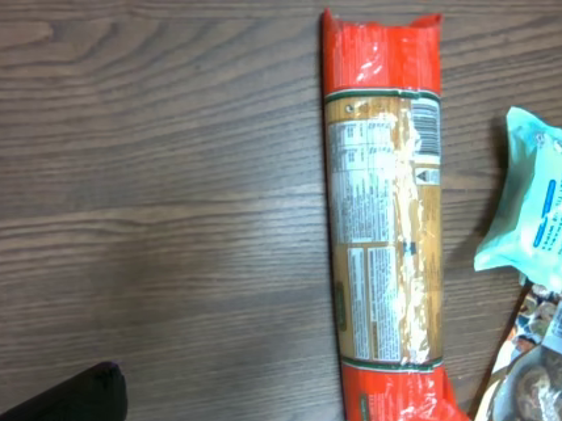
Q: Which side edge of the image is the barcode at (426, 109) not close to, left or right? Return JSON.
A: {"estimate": "left"}
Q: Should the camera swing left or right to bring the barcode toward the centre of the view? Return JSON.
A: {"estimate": "right"}
